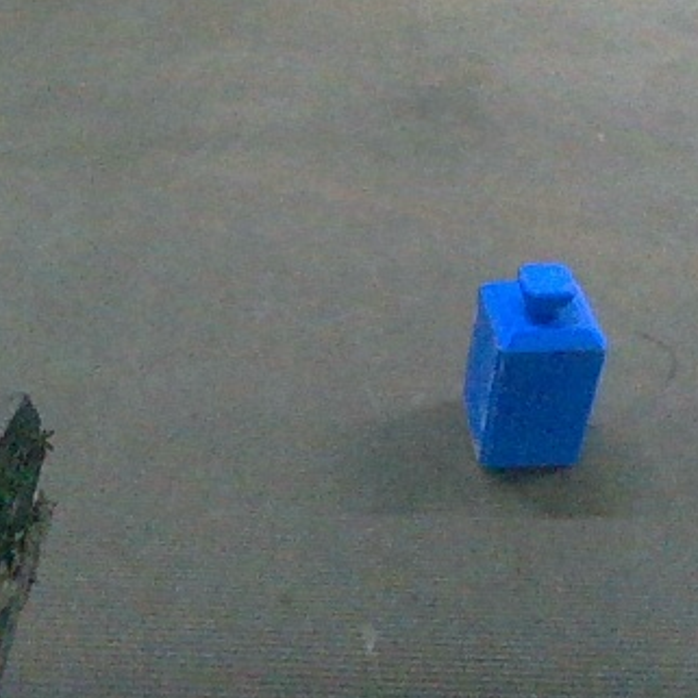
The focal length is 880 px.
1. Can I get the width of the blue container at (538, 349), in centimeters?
5.6
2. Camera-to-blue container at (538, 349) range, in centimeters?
35.6
